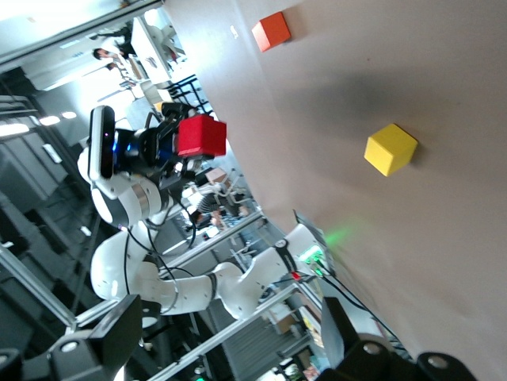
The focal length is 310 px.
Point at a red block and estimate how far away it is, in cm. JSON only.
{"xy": [272, 32], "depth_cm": 57.6}
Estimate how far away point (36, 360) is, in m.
0.107
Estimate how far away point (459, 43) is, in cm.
32.1
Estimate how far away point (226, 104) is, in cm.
125.5
